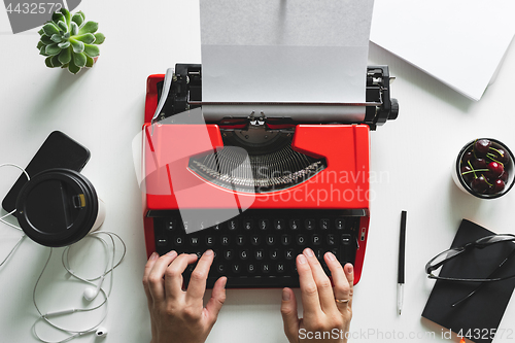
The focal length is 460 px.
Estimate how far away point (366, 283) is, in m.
0.619
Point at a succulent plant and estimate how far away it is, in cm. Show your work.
Position in the image: (70, 41)
Edge pixels: (39, 33), (98, 48)
Size in the image = sqrt((98 - 39)^2 + (48 - 33)^2) = 61 px
True size ≈ 7.7 cm
Depth = focal length * true size / size in the image = 460 * 7.7 / 61 = 58.1 cm
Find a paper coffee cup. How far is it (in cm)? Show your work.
Position in the image: (59, 207)
Edge pixels: (16, 208), (104, 206)
Size in the image = sqrt((104 - 16)^2 + (208 - 206)^2) = 88 px
True size ≈ 10.4 cm
Depth = focal length * true size / size in the image = 460 * 10.4 / 88 = 54.4 cm
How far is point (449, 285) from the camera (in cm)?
61.2
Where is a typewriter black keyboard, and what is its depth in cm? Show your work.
Position in the image: (261, 244)
Edge pixels: (158, 248), (355, 240)
Size in the image = sqrt((355 - 158)^2 + (248 - 240)^2) = 197 px
True size ≈ 24.9 cm
Depth = focal length * true size / size in the image = 460 * 24.9 / 197 = 58.1 cm
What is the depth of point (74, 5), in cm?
65.7
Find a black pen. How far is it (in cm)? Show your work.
Position in the image: (401, 263)
Edge pixels: (399, 314), (404, 211)
Size in the image = sqrt((404 - 399)^2 + (314 - 211)^2) = 103 px
True size ≈ 13.9 cm
Depth = focal length * true size / size in the image = 460 * 13.9 / 103 = 62.1 cm
